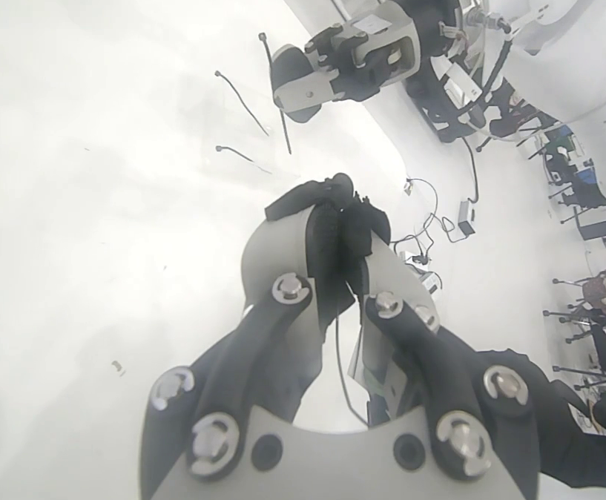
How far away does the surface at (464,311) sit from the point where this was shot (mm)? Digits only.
2052

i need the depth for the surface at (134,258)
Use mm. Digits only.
293

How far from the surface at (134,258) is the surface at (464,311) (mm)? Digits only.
2158

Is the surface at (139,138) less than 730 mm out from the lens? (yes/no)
Yes.

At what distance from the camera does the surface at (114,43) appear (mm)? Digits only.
320

